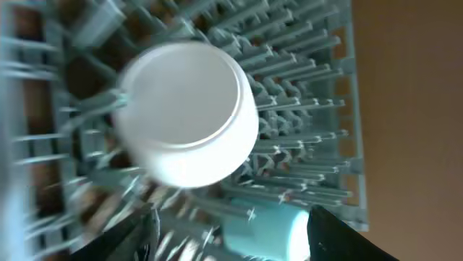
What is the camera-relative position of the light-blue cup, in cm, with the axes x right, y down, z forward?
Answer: [3.7, 10.4, 24.6]
